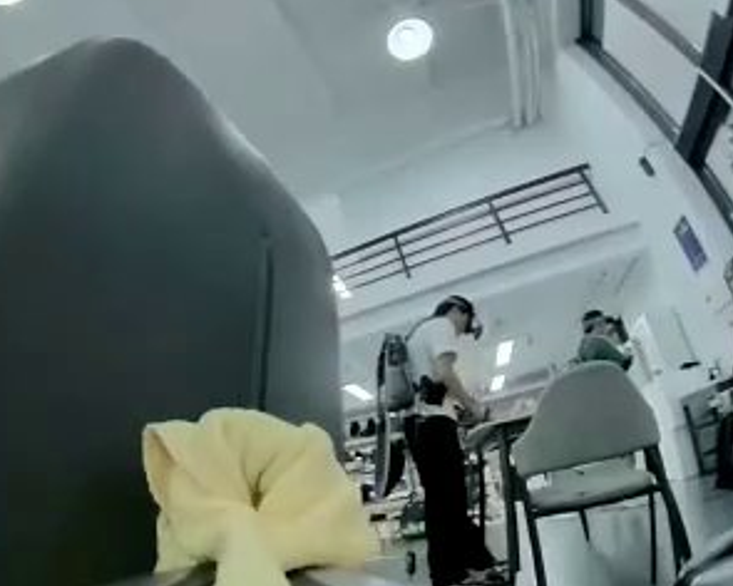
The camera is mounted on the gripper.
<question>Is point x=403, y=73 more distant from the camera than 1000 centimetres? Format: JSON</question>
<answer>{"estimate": false}</answer>
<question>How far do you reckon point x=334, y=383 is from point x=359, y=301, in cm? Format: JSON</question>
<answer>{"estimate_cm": 460.4}</answer>
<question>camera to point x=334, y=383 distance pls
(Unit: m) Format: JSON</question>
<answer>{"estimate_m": 0.340}</answer>
